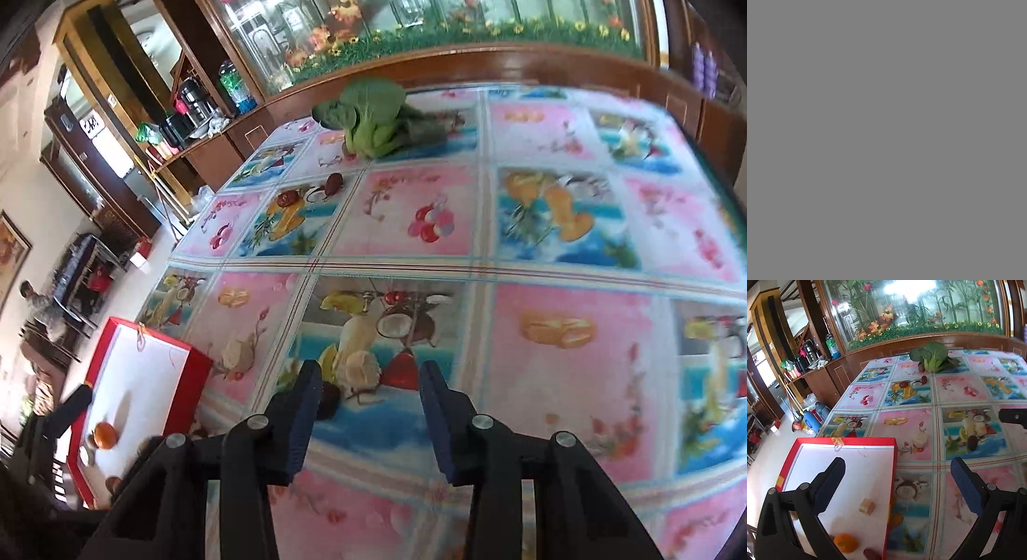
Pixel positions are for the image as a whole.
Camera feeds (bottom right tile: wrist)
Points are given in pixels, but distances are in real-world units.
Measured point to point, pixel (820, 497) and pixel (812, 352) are 1.83 m apart.
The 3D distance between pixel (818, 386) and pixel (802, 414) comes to 0.76 m.
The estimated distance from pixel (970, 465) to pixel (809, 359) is 1.83 m.
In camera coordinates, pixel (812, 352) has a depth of 1.34 m.
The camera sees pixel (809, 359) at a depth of 1.34 m.
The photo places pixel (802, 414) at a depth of 1.84 m.
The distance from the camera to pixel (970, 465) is 0.17 m.
